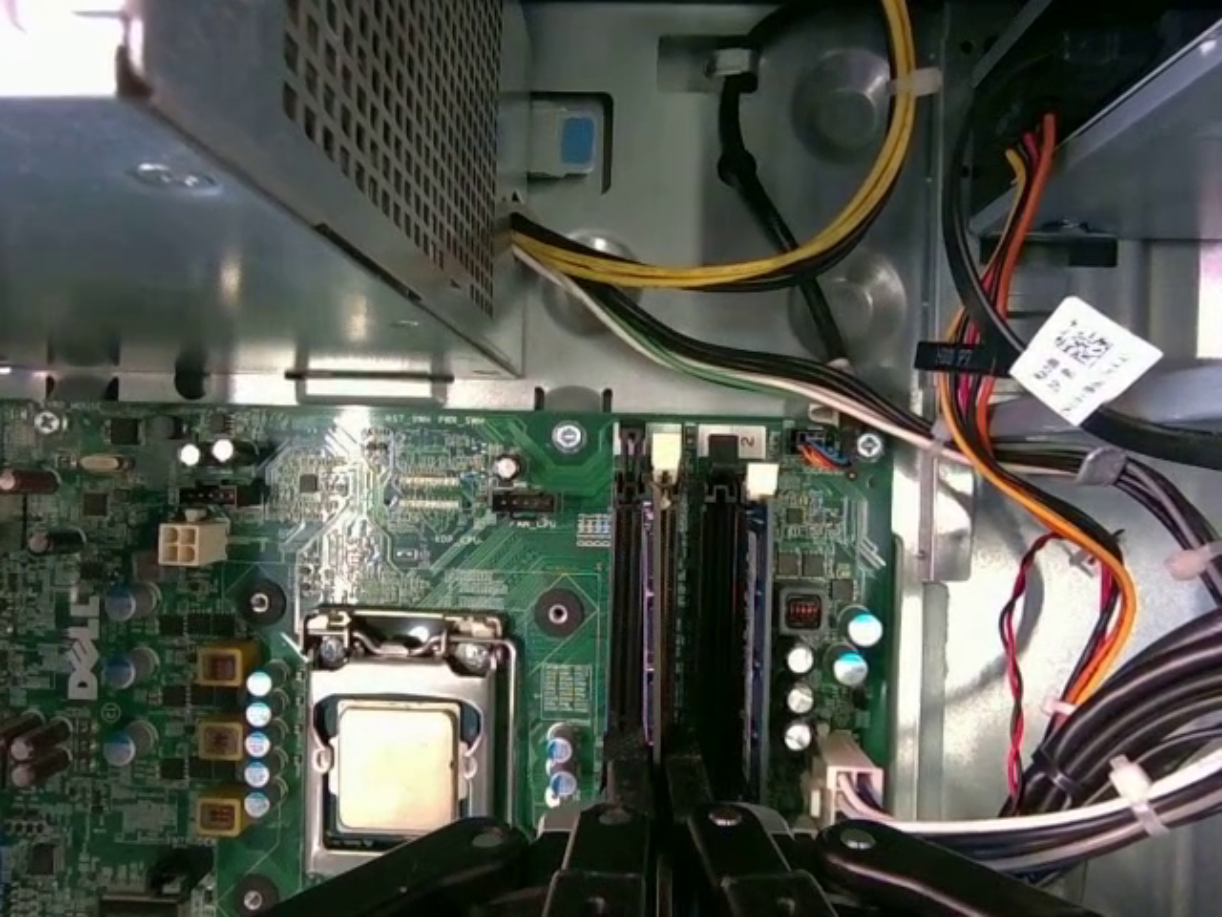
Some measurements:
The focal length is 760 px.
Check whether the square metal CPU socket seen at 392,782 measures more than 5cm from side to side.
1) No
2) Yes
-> 1)
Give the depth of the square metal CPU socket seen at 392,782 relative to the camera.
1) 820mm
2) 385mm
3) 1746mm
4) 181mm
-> 4)
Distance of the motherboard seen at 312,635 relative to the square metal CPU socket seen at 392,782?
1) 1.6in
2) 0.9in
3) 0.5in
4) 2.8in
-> 1)
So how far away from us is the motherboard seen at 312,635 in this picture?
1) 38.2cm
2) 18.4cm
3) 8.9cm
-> 2)
